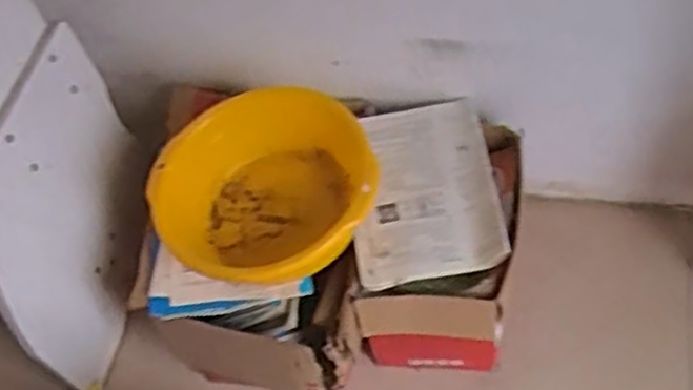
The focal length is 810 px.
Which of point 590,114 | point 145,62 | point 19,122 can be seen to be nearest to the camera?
point 19,122

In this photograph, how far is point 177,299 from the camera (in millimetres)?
1172

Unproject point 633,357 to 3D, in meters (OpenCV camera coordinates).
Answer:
(0.469, 0.267, 1.275)

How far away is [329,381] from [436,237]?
11.87 inches

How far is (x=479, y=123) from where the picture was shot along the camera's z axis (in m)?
1.24

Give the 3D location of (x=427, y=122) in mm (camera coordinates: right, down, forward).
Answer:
(127, -113, 1262)

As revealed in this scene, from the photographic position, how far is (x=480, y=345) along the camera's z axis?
1195 mm

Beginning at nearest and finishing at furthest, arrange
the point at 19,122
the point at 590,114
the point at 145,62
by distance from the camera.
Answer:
1. the point at 19,122
2. the point at 590,114
3. the point at 145,62

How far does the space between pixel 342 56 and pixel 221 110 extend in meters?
0.21

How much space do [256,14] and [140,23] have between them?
201 millimetres

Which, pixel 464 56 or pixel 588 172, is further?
pixel 588 172

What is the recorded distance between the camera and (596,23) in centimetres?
114.5

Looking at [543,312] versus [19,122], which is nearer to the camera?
[19,122]

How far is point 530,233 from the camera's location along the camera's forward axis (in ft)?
4.49

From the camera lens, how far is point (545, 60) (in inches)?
47.78

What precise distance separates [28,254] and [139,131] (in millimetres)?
390

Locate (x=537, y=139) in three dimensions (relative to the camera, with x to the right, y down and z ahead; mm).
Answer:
(323, -95, 1346)

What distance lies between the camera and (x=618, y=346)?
128.0 cm

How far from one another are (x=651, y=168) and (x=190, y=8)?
79.7 cm

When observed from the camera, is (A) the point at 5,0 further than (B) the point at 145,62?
No

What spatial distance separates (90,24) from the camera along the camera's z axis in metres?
1.37

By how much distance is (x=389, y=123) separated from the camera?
4.205 ft

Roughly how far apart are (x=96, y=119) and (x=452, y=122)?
21.98 inches
